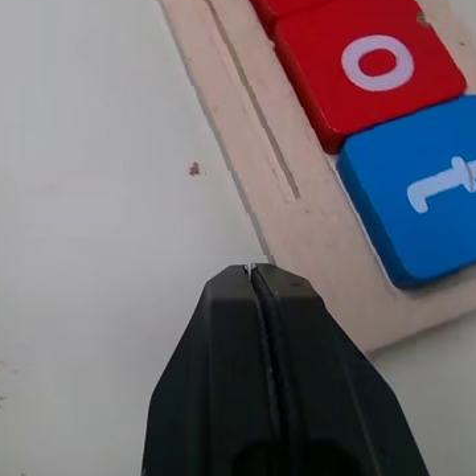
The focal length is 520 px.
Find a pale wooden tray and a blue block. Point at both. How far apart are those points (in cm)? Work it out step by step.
Pale wooden tray: at (298, 200), depth ≈ 10.8 cm
Blue block: at (444, 193), depth ≈ 9.9 cm
Difference across the image ≈ 2.6 cm
Depth difference = 10.8 - 9.9 = 0.9 cm
Distance = √(difference across the image² + depth difference²) = √(2.6² + 0.9²) = 2.8 cm
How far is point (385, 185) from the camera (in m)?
0.101
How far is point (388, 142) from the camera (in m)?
0.103
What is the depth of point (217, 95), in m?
0.119
